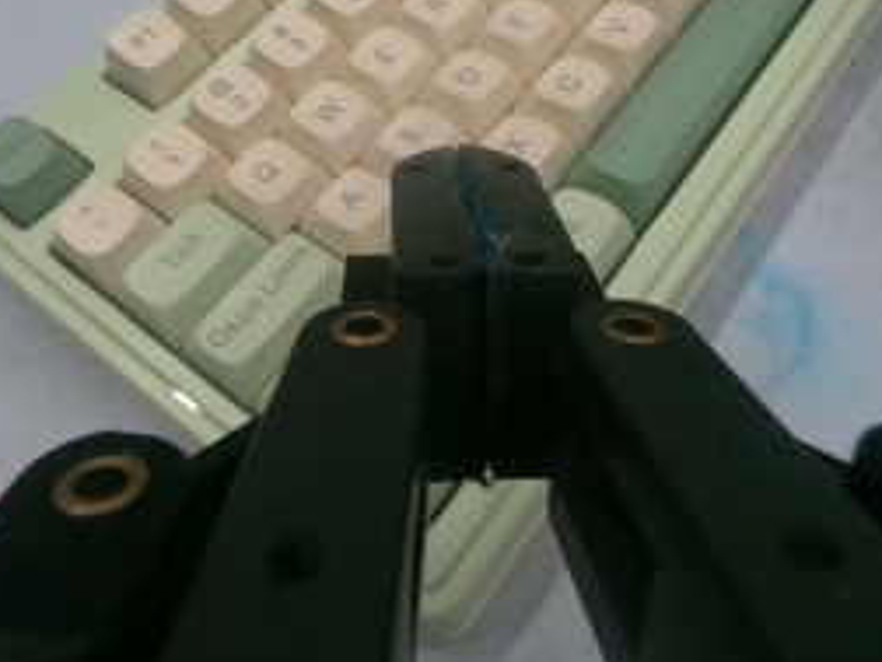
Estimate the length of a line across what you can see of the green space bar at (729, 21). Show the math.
Physical span ≈ 1.8 cm
Edges: (705, 3), (772, 54)
Span in the image = √((772 − 705)² + (54 − 3)²) = 84 px
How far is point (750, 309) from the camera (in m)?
0.16
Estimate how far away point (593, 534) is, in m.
0.07
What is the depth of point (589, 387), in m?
0.07
